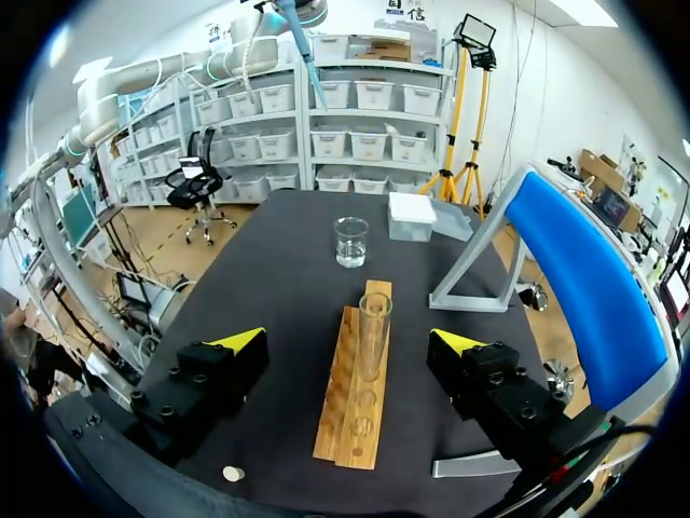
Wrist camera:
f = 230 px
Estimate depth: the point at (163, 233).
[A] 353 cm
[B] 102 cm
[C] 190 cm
[C]
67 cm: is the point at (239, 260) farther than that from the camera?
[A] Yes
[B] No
[B]
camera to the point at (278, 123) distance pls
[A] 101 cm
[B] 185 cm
[B]
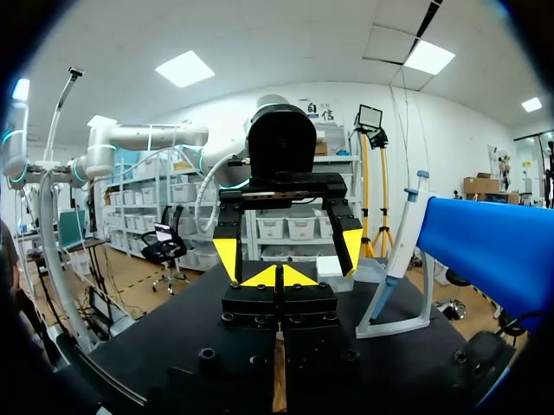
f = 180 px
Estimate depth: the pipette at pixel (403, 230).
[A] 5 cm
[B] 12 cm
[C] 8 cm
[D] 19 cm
[D]
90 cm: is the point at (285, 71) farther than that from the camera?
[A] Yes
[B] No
[A]
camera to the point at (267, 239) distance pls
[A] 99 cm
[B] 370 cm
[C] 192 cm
[C]
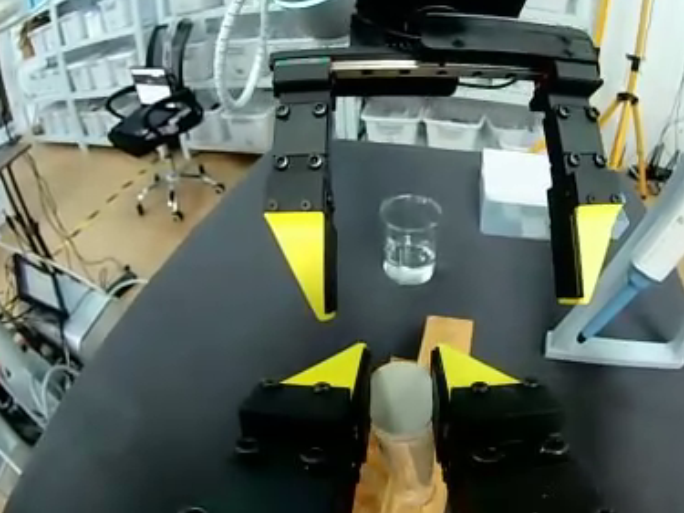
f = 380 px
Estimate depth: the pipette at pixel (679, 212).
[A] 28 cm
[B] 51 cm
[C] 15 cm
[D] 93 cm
[C]
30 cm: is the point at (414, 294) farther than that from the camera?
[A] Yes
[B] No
[A]
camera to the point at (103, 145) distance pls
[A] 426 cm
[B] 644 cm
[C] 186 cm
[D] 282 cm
[D]
